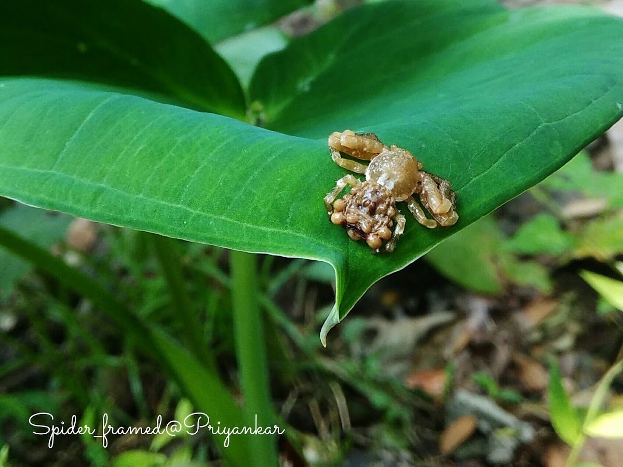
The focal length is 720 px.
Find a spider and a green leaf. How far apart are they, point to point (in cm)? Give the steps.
Spider: at (384, 190), depth ≈ 9.7 cm
Green leaf: at (485, 261), depth ≈ 23.0 cm
Gap in the image plane ≈ 4.8 cm
Depth gap = 23.0 - 9.7 = 13.3 cm
Total distance = sqrt(gap in the image plane^2 + depth gap^2) = sqrt(4.8^2 + 13.3^2) = 14.1 cm
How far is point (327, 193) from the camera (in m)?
0.09
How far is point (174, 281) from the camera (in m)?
0.17
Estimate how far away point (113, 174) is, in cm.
9.6
